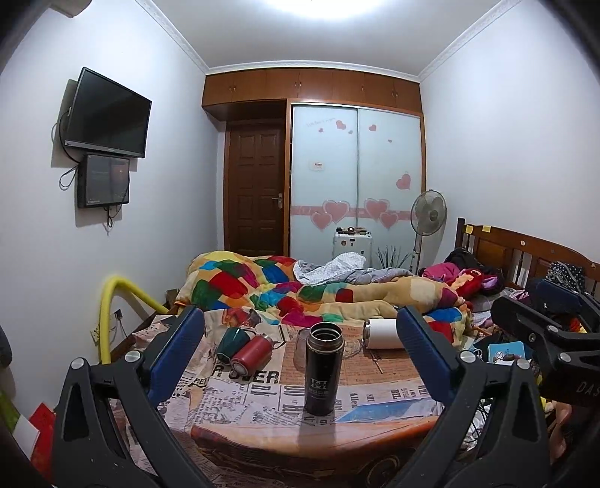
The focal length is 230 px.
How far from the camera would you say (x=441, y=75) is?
5.057ft

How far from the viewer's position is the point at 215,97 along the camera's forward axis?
2.143 meters

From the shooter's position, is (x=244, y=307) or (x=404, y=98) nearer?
(x=244, y=307)

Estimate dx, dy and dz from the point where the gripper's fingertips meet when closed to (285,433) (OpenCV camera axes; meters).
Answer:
(-0.026, 0.320, 0.188)

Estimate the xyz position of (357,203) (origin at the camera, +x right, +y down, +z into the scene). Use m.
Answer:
(0.605, -0.413, 2.385)

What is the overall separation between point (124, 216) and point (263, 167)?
6.625 feet

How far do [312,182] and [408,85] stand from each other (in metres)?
1.732

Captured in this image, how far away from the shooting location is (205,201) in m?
2.648

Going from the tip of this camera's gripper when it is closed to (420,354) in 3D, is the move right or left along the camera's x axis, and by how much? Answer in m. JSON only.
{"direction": "right", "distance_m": 0.056}

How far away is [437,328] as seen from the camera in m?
0.731

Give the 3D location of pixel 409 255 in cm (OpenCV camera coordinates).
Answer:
(113.6, 14.2, 220.8)

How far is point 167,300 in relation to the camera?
1.766 meters

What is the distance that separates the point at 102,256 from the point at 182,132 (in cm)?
144.9

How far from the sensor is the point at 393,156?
226.4 centimetres

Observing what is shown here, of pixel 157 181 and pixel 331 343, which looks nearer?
pixel 331 343

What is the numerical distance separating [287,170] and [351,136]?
789 millimetres

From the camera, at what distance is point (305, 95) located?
6.996 feet

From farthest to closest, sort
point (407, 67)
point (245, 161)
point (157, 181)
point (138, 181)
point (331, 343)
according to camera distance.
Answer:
point (245, 161)
point (407, 67)
point (157, 181)
point (138, 181)
point (331, 343)

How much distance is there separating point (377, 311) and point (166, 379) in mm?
916

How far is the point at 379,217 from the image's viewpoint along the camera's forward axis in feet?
7.851

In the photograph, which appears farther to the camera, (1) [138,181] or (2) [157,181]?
(2) [157,181]

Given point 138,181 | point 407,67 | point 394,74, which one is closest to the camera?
point 138,181

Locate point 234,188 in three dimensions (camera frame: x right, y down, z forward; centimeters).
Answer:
(-88.5, -72.9, 298.6)

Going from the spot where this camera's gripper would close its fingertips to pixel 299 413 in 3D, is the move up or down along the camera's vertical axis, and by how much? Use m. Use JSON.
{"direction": "down", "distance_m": 0.309}

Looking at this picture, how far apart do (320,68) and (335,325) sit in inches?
105.96

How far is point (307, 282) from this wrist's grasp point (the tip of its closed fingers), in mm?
1104

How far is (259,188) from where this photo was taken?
9.751ft
